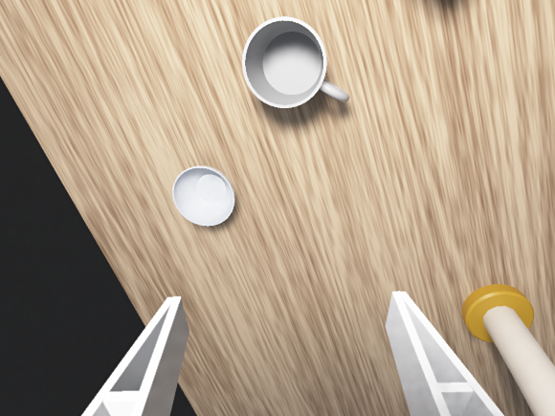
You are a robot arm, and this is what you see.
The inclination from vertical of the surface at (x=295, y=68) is 90°.
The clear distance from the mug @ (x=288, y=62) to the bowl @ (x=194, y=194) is 115 mm.
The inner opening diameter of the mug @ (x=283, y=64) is 79 mm.
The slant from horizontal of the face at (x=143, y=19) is 0°.
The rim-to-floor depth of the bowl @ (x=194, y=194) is 33 mm.
